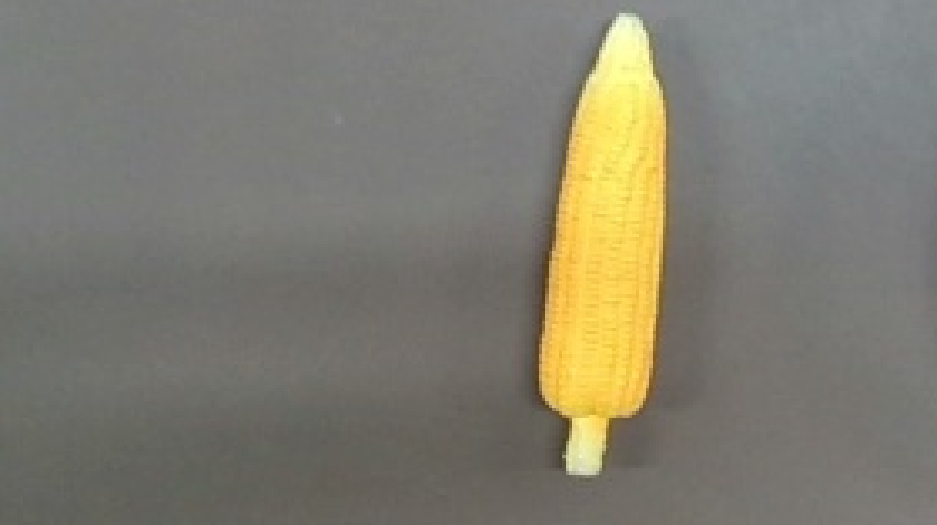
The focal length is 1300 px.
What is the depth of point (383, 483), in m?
0.62
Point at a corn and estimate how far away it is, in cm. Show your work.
Location: (614, 259)
Endpoints: (583, 477), (632, 14)
Size in the image = √((632 - 583)² + (477 - 14)²) = 466 px
True size ≈ 21.3 cm
Depth = focal length · true size / size in the image = 1300 · 21.3 / 466 = 59.4 cm
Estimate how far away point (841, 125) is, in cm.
60.3
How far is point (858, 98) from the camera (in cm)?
60.2
